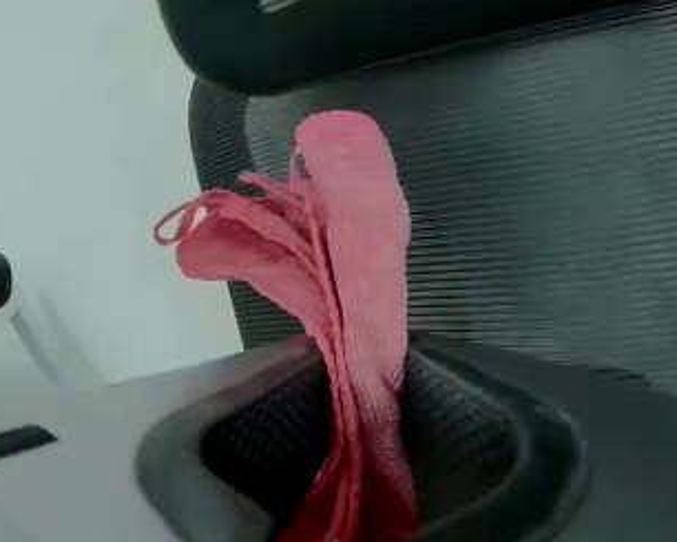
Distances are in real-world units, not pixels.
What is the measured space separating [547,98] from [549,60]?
0.019m

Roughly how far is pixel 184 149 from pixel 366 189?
0.335 meters

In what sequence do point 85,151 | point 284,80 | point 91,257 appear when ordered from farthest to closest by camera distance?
point 91,257
point 85,151
point 284,80

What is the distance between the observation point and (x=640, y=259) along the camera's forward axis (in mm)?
123

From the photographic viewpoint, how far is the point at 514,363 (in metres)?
0.080

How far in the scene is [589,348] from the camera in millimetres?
147

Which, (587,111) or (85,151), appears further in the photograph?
(85,151)

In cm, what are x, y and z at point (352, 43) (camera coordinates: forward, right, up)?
(14.1, 0.5, 11.3)

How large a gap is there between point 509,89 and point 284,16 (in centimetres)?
12.1

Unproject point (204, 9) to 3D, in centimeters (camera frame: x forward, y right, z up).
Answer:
(12.8, -7.2, 12.4)

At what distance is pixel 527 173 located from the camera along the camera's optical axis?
14.2 centimetres

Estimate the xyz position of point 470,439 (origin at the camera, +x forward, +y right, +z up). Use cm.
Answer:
(7.7, 3.0, -4.1)

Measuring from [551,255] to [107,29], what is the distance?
0.538 metres

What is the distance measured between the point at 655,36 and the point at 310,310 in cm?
18.9

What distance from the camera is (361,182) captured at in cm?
9.9

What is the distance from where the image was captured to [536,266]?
0.152 metres

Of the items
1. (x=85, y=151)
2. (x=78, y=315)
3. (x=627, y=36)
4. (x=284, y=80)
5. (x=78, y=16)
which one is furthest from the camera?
(x=78, y=315)

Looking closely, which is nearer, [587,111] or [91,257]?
[587,111]

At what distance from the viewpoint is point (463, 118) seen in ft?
0.492

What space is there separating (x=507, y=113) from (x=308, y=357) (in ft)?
0.459

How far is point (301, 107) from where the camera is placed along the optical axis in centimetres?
20.3

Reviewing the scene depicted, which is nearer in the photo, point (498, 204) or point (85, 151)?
point (498, 204)

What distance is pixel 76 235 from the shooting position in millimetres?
564
